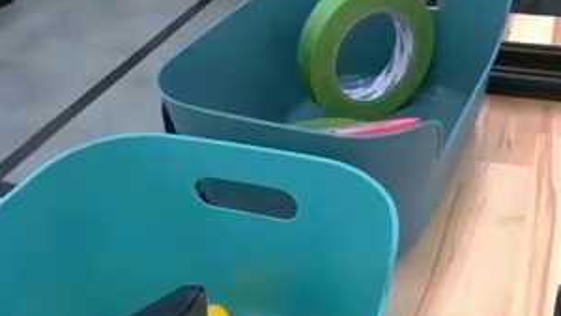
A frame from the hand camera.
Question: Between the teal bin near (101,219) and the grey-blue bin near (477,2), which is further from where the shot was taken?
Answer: grey-blue bin

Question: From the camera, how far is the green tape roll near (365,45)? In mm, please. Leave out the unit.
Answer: 551

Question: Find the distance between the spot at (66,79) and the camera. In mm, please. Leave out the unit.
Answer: 2536

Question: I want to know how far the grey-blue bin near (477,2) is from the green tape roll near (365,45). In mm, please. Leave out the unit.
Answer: 105

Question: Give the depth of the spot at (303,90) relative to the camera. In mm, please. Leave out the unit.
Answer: 546

